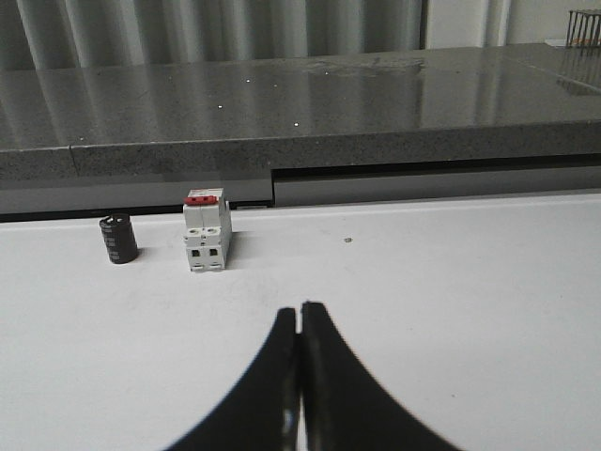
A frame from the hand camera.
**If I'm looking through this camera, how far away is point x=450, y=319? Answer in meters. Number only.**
0.383

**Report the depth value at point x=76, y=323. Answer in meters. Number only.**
0.405

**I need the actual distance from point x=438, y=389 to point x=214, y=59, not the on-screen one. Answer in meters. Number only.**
0.908

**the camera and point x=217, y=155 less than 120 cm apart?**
Yep

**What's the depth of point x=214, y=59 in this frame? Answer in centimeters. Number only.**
104.5

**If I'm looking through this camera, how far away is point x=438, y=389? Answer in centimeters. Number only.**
32.1

